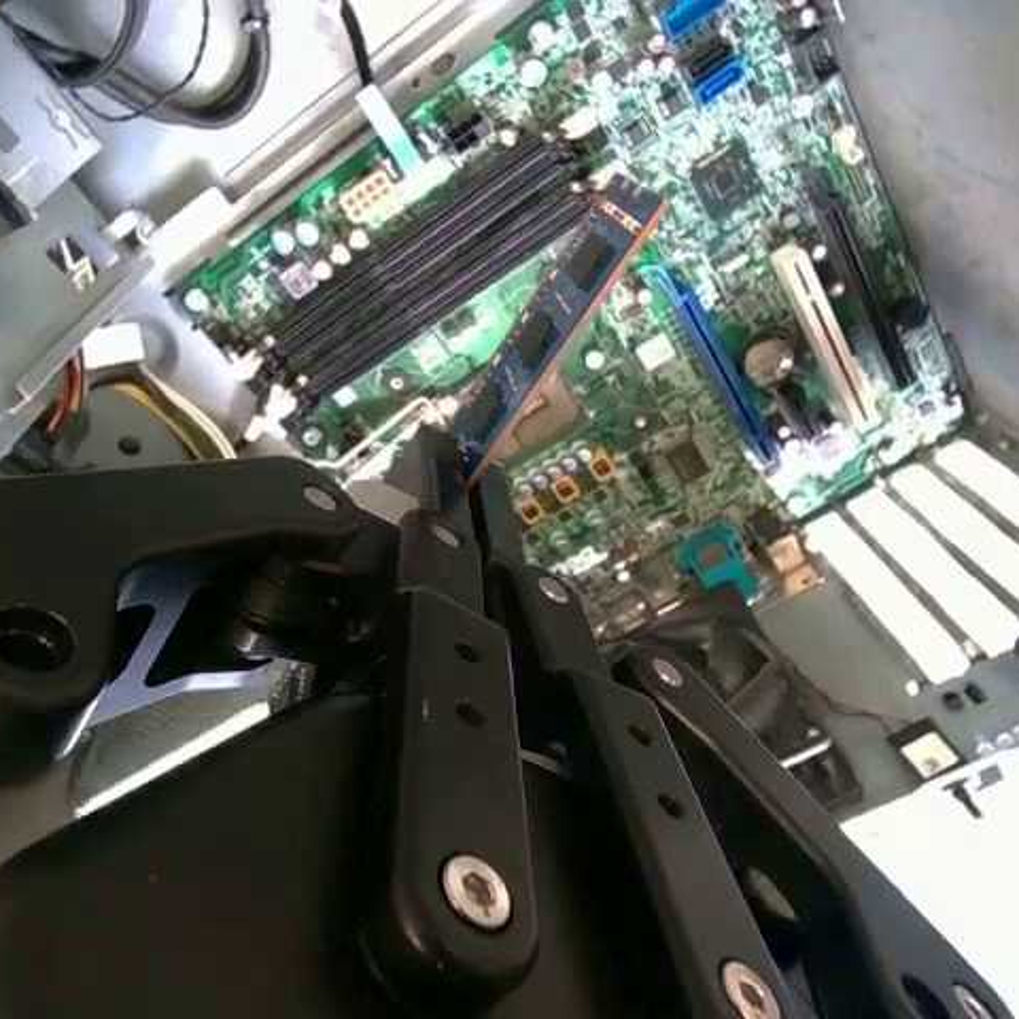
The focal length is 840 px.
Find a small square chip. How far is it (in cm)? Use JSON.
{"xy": [724, 179], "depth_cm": 31.3}
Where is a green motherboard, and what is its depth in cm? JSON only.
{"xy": [654, 493], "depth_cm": 38.1}
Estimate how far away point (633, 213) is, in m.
0.138
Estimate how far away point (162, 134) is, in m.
0.311
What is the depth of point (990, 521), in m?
0.331
